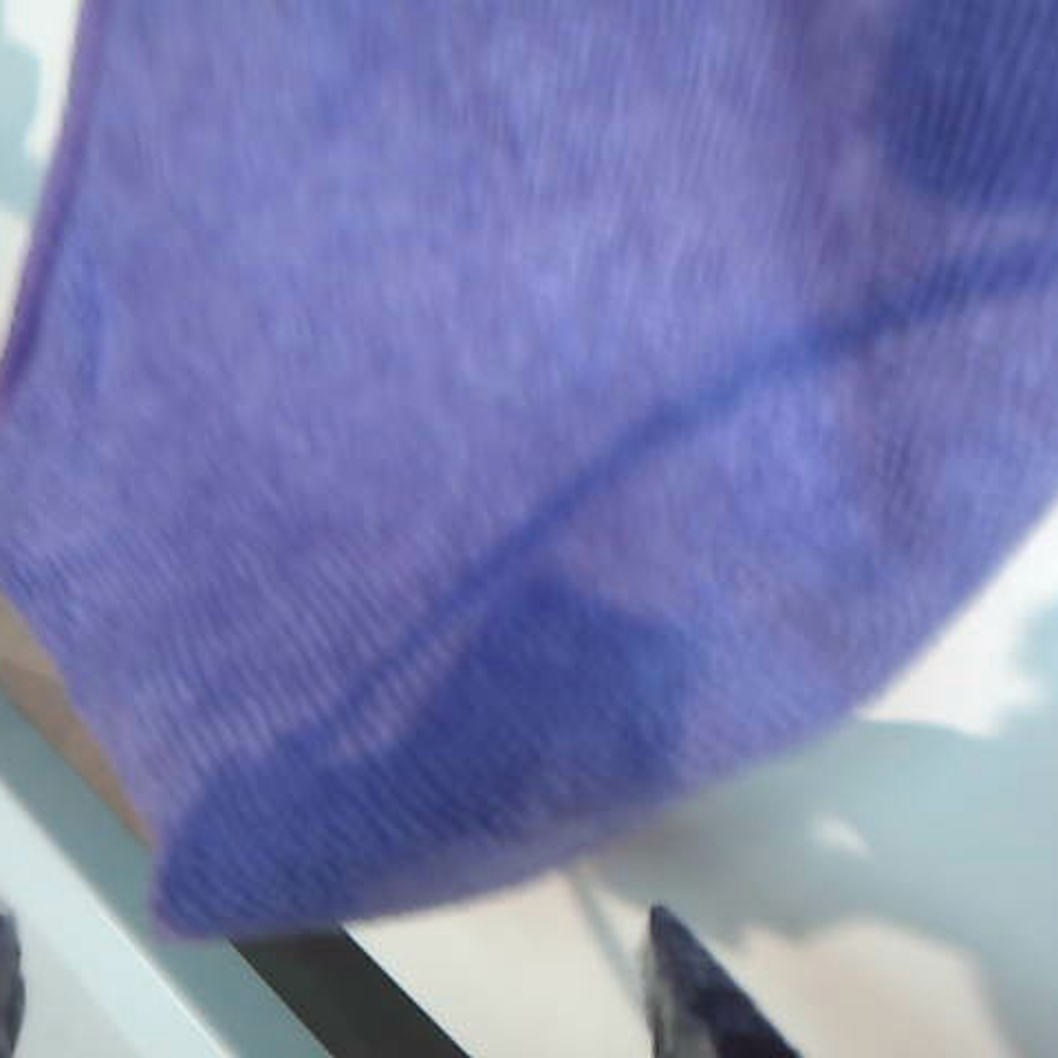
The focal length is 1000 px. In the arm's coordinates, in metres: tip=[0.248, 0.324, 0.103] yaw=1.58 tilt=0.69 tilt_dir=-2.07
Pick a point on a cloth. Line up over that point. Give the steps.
Cloth: pixel (521, 397)
Spot straight below the gripper: (601, 724)
Gap right in the image: about -0.016 m
Gap up in the image: about 0.043 m
Image right, in the arm's axes = (cos(yaw), sin(yaw)) = (cos(1.58), sin(1.58)) = (-0.009, 1.000)
Image up, in the arm's axes = (-sin(yaw), cos(yaw)) = (-1.000, -0.009)
Move = gap right * image right + gap up * image up = -0.016 * (-0.009, 1.000) + 0.043 * (-1.000, -0.009) = (-0.043, -0.016) m
New position = tip + move = (0.248, 0.324) + (-0.043, -0.016) = (0.205, 0.308) m
Distance to move = sqrt((-0.043)^2 + (-0.016)^2) = 0.046 m
Lined up to begin with (within 0.02 m)? 0.046 >= 0.02, so no
